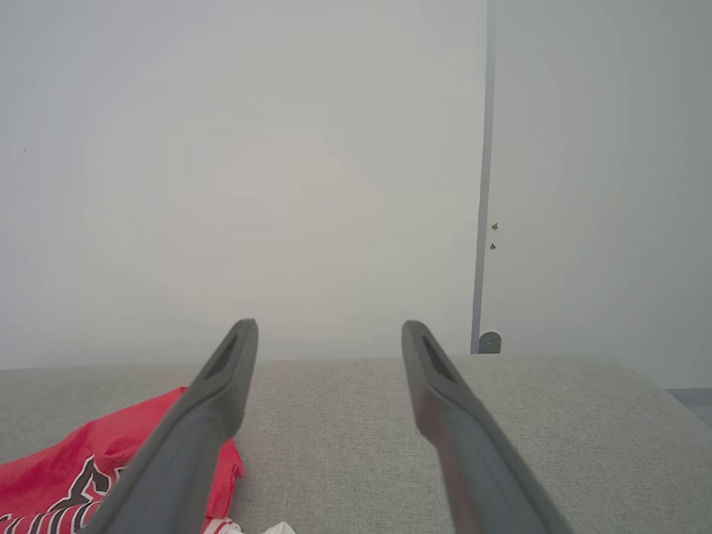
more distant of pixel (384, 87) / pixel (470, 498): Pixel (384, 87).
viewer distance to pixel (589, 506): 0.27 meters.
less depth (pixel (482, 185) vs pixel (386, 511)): Pixel (386, 511).
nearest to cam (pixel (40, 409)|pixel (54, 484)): Pixel (54, 484).
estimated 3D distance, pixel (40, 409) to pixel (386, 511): 0.45 meters.
